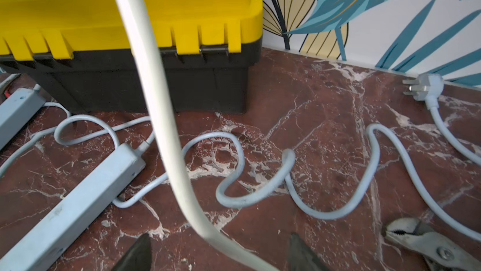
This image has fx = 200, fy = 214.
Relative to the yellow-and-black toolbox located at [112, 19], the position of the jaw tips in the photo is lower.
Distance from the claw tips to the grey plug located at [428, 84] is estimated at 0.364m.
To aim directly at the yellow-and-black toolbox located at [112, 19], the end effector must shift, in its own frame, up.
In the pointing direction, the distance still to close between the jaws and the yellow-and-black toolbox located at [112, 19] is 0.168m.
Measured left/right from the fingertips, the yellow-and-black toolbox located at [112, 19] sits 0.112m to the left.
